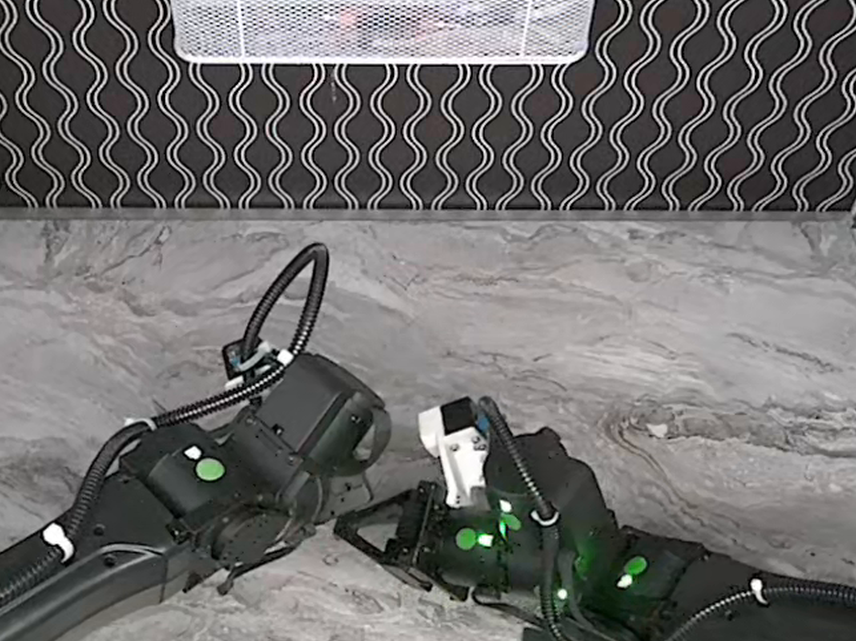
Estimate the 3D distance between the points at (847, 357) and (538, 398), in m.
0.350
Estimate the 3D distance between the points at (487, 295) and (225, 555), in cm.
66.0
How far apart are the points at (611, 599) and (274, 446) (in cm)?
23.3
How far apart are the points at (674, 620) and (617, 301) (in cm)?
59.6
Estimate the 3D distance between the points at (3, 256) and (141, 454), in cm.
71.8
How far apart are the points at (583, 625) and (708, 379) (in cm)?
51.9
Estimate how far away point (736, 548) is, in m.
0.956
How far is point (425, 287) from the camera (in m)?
1.156
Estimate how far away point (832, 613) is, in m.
0.534
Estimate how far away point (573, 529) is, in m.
0.614
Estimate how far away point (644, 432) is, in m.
1.036
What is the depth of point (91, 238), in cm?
120.6
